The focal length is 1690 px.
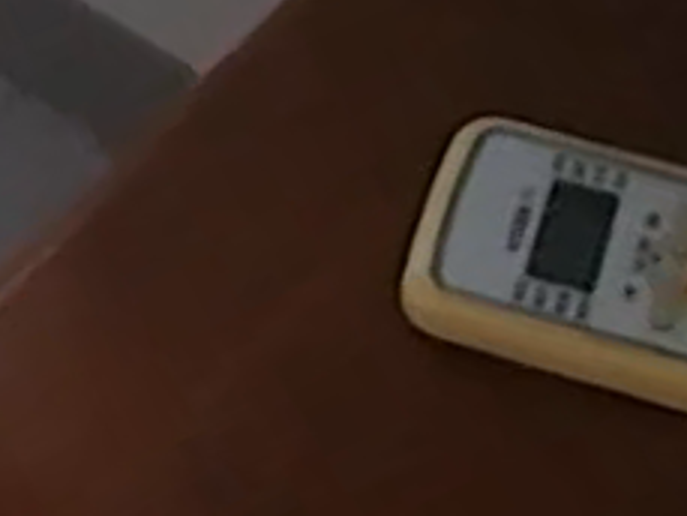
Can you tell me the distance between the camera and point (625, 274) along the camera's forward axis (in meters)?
0.350

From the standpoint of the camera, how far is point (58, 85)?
106.5 cm

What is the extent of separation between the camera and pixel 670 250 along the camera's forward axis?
1.159 feet

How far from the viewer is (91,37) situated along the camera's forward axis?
105.2cm

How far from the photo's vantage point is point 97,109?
1.054m

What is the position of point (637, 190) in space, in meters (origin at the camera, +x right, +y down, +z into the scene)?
(0.061, -0.014, 0.359)

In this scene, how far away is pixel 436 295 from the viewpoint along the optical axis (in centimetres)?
35.2

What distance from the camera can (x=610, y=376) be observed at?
0.346 m

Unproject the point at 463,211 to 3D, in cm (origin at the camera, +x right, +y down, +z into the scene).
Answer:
(2.5, -1.0, 36.1)

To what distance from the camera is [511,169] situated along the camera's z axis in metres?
0.366

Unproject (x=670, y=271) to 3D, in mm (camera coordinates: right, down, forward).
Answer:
(67, 3, 352)

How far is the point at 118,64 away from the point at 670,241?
0.730 metres

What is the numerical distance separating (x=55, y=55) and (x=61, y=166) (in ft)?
0.229

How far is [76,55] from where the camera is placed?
1057 mm
